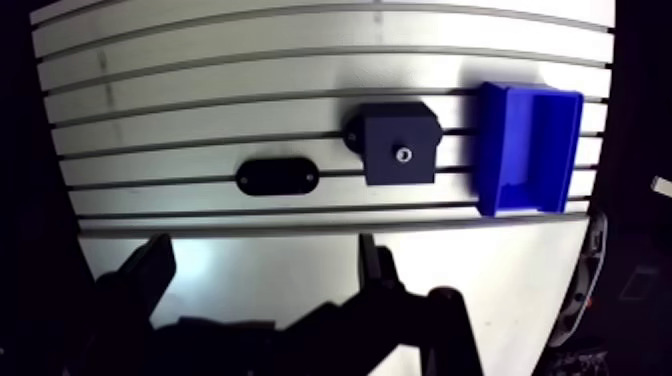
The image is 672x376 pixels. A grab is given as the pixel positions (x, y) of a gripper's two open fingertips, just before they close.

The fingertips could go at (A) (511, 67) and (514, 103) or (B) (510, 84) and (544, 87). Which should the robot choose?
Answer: A

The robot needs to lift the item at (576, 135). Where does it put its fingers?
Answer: [[469, 182], [512, 143]]

